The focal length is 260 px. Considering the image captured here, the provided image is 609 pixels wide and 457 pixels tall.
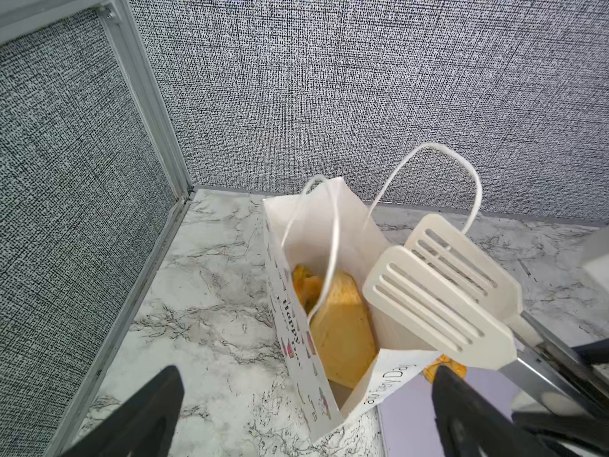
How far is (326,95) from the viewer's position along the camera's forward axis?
0.54m

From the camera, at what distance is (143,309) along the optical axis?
483mm

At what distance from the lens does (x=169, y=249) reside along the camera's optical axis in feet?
1.87

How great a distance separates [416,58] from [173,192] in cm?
64.8

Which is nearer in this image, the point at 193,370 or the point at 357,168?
the point at 193,370

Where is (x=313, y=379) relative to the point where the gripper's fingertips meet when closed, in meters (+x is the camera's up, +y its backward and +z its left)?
(-0.077, -0.138, -0.009)

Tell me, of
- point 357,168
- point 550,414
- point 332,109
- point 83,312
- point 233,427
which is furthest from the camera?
point 357,168

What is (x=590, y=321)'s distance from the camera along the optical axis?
50.5 cm

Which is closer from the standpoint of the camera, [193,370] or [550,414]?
[550,414]

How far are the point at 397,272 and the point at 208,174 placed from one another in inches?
25.73

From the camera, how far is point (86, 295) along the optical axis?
0.45 meters

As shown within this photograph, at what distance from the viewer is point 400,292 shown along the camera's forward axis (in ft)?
0.53

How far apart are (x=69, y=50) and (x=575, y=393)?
661mm

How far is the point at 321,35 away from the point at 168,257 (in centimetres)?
51.4

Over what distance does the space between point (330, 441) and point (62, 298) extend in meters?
0.47

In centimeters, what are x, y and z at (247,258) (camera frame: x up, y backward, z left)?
(-6.4, -56.3, 12.5)

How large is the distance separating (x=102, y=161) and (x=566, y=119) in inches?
36.59

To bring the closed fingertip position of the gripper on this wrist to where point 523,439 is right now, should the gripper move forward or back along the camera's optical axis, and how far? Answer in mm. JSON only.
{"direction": "back", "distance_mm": 32}

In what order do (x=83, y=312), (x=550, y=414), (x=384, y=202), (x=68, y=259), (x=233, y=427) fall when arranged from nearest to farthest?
(x=550, y=414) → (x=233, y=427) → (x=68, y=259) → (x=83, y=312) → (x=384, y=202)

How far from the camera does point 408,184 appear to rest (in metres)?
0.68

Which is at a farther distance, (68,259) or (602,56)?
(602,56)

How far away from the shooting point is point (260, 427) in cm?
37.9

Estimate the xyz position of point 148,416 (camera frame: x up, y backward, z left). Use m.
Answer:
(-0.051, -0.073, 0.046)

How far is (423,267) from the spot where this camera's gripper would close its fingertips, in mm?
97

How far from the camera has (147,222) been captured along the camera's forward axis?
23.84 inches

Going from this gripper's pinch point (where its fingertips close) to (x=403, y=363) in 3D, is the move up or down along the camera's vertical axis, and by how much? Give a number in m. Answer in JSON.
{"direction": "down", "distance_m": 0.054}

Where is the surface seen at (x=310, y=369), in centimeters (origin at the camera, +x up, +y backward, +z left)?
(-12.4, -23.7, -0.5)
